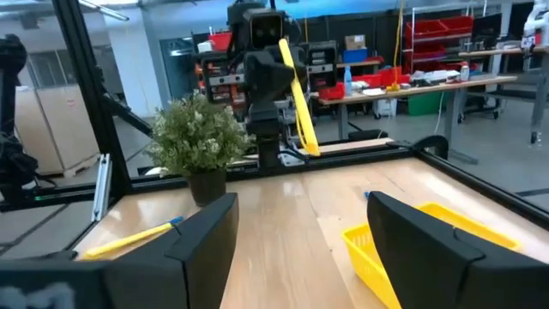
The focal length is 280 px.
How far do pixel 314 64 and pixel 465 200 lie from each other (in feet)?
1.18

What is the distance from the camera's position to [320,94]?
7.747ft

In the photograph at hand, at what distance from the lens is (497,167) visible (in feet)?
8.14

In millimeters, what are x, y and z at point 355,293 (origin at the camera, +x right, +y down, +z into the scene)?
(92, 160, 318)

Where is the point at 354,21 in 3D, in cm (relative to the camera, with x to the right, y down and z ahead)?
(115.4, -195.9, 402.7)

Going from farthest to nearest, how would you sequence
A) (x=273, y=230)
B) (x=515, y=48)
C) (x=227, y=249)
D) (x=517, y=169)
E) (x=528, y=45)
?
(x=515, y=48), (x=528, y=45), (x=517, y=169), (x=273, y=230), (x=227, y=249)

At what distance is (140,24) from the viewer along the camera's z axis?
4546 mm

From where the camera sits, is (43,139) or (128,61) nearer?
(43,139)

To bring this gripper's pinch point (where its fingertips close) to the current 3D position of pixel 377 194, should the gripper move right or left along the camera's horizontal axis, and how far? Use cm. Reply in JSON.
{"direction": "right", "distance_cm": 2.6}

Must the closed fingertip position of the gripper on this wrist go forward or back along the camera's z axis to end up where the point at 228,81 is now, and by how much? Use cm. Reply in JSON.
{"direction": "forward", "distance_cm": 26.2}

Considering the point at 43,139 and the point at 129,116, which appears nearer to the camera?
the point at 129,116

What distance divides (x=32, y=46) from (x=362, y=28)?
4824 mm

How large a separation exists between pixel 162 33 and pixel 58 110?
2107 mm

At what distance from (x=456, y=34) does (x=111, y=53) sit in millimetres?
5336

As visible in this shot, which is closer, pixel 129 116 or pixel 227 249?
pixel 227 249

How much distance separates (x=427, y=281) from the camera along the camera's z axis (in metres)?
0.07

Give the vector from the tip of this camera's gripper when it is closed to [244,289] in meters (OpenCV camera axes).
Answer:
(-0.050, 0.148, 0.233)

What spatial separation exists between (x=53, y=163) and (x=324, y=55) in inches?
160.32

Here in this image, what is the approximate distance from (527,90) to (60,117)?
18.436 feet

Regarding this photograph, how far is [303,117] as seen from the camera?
0.28 meters

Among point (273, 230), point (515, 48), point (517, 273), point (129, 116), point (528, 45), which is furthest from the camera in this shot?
point (515, 48)

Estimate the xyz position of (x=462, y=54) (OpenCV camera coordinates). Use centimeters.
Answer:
(239.3, -129.4, 350.1)

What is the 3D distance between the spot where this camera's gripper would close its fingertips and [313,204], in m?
0.43

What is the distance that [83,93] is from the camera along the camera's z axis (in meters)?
0.57

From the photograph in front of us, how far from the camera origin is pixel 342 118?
2635 millimetres

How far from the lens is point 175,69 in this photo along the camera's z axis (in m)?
4.78

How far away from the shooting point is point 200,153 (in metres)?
0.48
